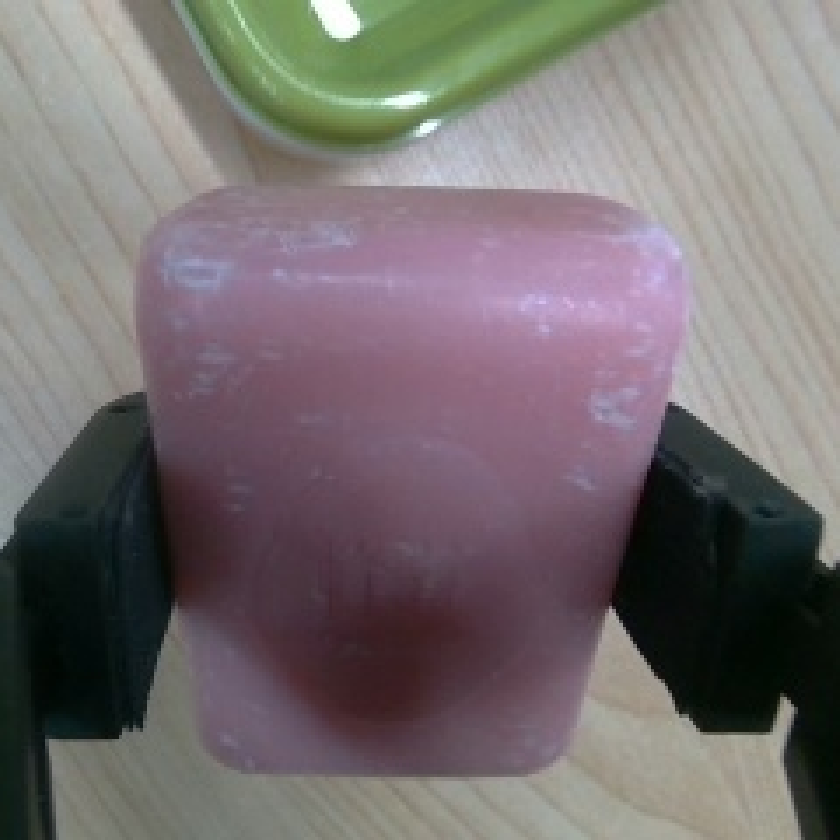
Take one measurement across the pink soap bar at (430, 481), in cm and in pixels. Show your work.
True size ≈ 4.4 cm
Edge pixels: (162, 481), (642, 481)
Size in pixels = 642 - 162 = 480 px
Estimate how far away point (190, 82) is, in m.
0.13
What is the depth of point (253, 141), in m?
0.13
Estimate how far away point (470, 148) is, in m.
0.14
